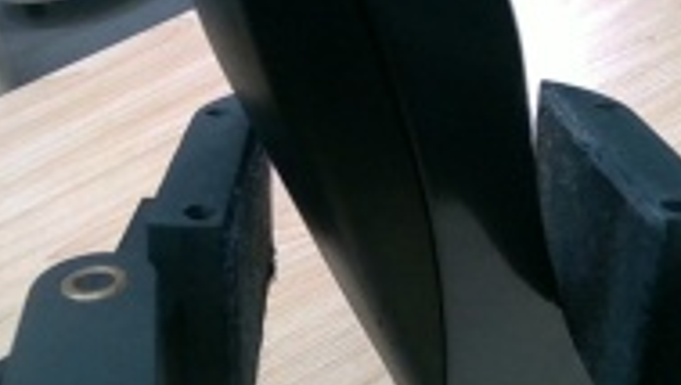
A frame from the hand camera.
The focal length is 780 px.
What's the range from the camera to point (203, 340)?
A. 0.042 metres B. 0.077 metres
B
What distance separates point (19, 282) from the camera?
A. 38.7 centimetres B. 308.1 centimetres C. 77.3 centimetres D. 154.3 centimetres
A
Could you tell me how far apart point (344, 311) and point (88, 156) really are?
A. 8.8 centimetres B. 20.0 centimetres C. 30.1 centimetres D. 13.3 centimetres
B
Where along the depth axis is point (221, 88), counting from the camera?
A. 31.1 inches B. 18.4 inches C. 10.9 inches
B
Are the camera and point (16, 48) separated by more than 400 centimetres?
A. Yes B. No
B
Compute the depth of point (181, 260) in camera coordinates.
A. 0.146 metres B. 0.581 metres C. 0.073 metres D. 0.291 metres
C
